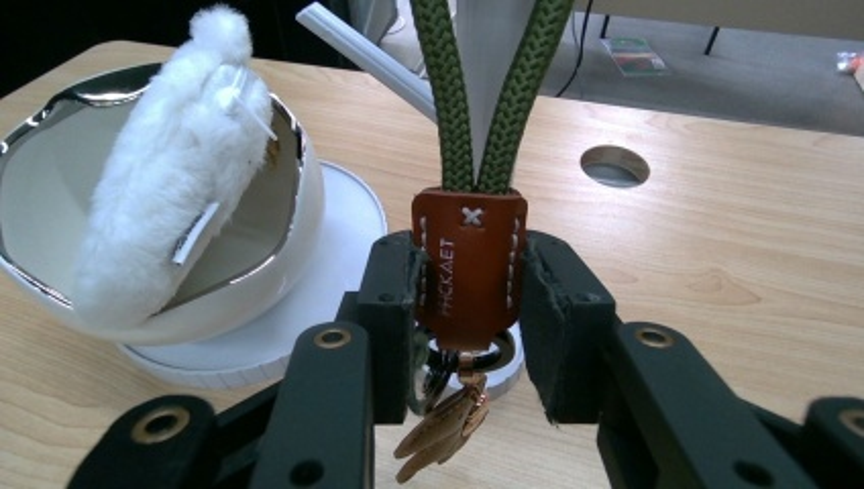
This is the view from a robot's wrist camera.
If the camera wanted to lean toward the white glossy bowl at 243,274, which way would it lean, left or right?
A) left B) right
A)
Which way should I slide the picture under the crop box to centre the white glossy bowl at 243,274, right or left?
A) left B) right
B)
